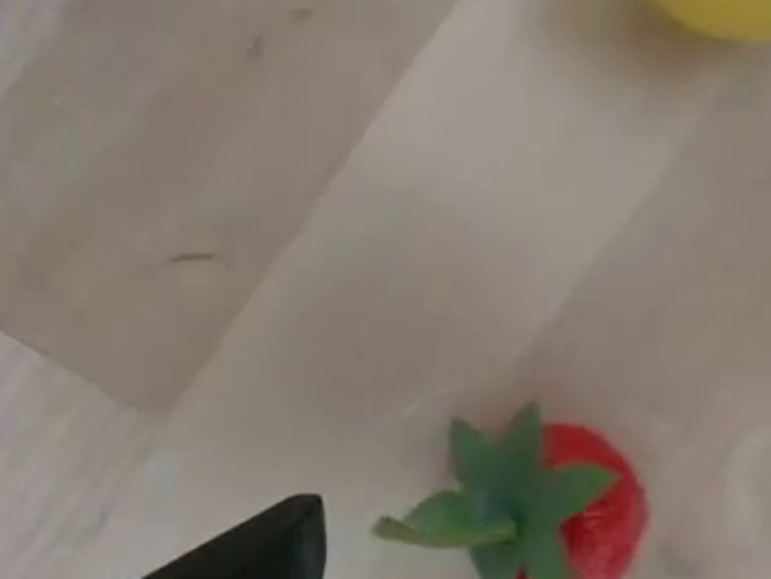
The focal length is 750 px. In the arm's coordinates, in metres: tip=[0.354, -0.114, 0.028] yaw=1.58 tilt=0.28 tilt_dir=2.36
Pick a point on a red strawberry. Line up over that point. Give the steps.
Red strawberry: pixel (568, 526)
Spot straight below the gripper: (541, 501)
Error right in the picture ~ 0.005 m
Error up in the picture ~ -0.004 m
Picture right, in the arm's axes = (cos(yaw), sin(yaw)) = (cos(1.58), sin(1.58)) = (-0.009, 1.000)
Picture up, in the arm's axes = (-sin(yaw), cos(yaw)) = (-1.000, -0.009)
Move = error right * picture right + error up * picture up = 0.005 * (-0.009, 1.000) + (-0.004) * (-1.000, -0.009) = (0.004, 0.005) m
Goal = tip + move = (0.354, -0.114) + (0.004, 0.005) = (0.358, -0.109) m
Distance to move = sqrt(0.004**2 + 0.005**2) = 0.006 m
Lined up already (within 0.02 m)? 0.006 < 0.02, so yes
